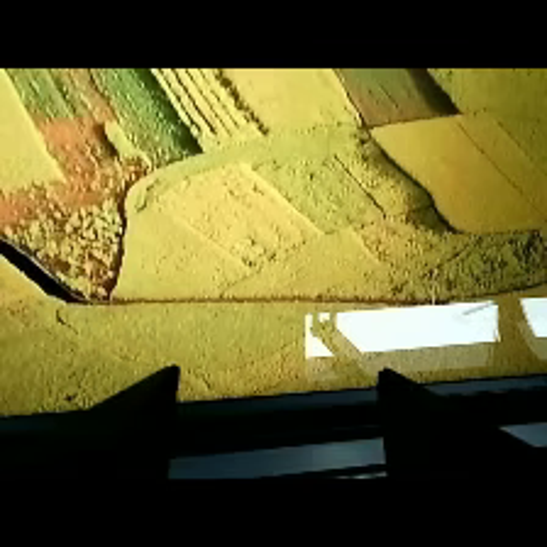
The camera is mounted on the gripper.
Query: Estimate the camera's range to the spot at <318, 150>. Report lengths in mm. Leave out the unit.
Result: 399
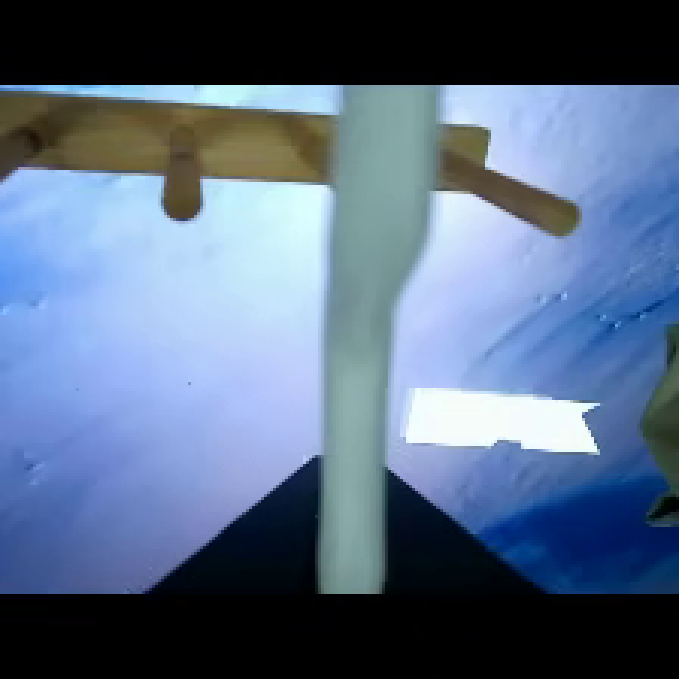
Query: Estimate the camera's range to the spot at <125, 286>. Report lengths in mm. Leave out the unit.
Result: 242
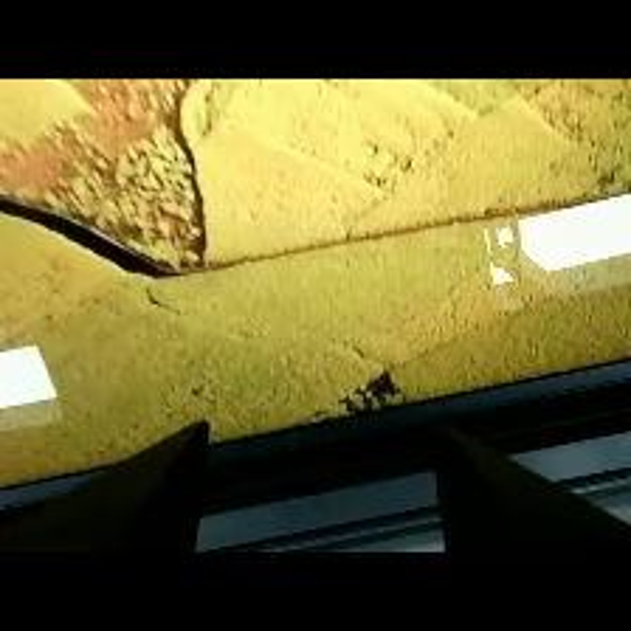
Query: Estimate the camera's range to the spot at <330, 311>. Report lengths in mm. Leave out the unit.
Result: 344
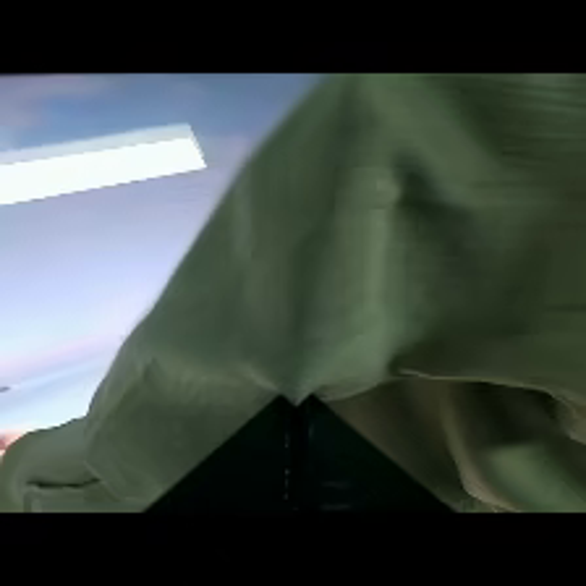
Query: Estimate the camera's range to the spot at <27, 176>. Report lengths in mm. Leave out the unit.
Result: 748
